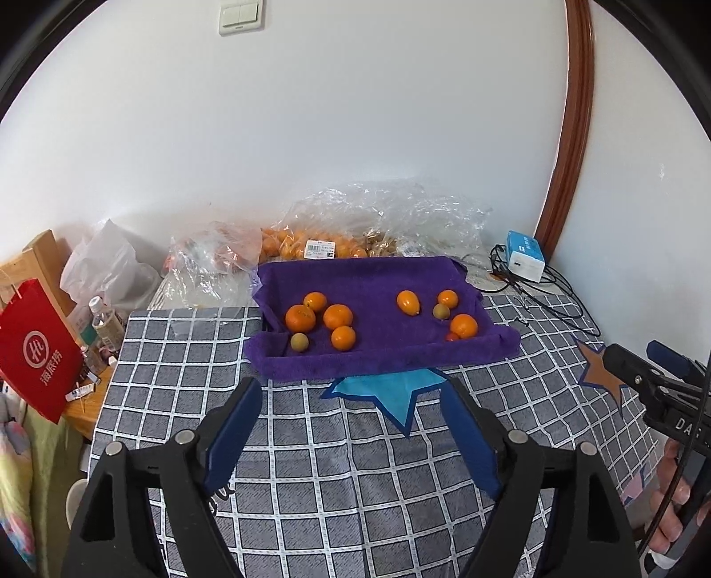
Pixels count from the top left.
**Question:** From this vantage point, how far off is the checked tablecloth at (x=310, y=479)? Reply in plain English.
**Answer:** I'd estimate 23.0 centimetres.

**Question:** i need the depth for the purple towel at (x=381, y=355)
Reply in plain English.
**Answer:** Roughly 31.9 centimetres from the viewpoint.

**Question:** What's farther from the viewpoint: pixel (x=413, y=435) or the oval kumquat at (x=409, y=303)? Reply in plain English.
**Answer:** Farther: the oval kumquat at (x=409, y=303)

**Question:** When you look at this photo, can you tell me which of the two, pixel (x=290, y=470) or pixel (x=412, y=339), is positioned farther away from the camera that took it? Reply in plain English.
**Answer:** Pixel (x=412, y=339), it's more distant.

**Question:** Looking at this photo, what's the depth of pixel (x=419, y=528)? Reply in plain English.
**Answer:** Depth: 19.5 centimetres.

